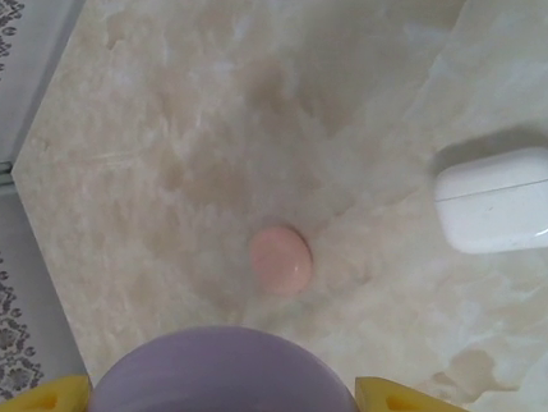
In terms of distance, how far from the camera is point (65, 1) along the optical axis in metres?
0.515

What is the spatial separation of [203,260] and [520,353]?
247 mm

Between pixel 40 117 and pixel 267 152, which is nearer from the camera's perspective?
pixel 267 152

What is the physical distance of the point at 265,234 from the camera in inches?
13.69

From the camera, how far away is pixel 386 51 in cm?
28.2

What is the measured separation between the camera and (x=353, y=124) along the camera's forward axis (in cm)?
30.4

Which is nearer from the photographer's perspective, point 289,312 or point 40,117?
point 289,312

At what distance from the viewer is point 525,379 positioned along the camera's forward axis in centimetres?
26.3

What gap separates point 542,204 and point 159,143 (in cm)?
30.9

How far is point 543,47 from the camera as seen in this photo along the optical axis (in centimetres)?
23.3

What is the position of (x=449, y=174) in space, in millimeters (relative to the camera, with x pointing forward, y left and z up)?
(254, -84, 15)

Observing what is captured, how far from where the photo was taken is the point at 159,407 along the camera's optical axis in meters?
0.071

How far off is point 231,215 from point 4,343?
0.478m

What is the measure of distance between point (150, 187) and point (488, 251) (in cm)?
30.7

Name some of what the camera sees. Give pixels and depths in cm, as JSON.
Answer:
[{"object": "white case", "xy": [506, 198], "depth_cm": 23.5}]

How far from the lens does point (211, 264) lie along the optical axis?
16.54 inches

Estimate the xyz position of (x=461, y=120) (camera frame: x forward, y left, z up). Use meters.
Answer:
(0.262, -0.093, 0.042)

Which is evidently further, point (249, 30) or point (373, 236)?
point (249, 30)
